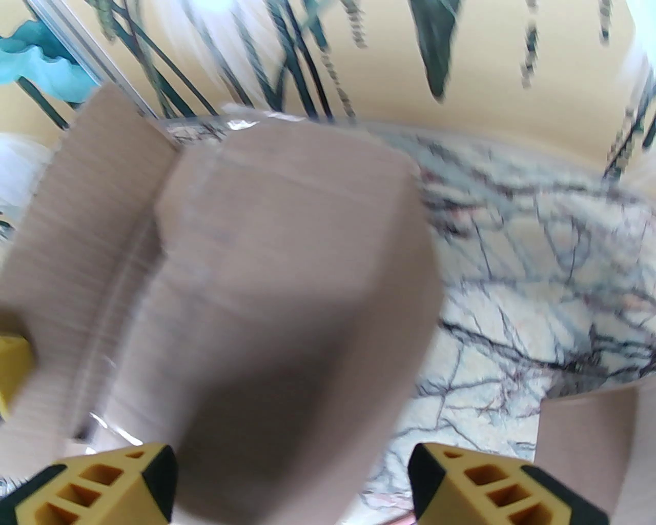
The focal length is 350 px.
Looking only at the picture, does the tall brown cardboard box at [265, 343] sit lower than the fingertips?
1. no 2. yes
1. no
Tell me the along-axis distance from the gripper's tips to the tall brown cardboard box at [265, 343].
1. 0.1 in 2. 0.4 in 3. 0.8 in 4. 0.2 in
3. 0.8 in
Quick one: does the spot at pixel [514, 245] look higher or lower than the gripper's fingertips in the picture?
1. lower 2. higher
2. higher
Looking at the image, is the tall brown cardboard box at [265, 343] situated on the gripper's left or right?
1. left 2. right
1. left
